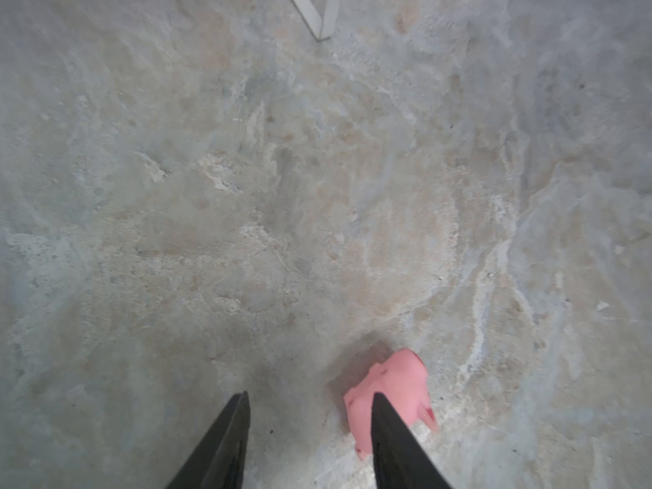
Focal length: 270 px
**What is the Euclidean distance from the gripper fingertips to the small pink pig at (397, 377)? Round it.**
Close to 5 centimeters.

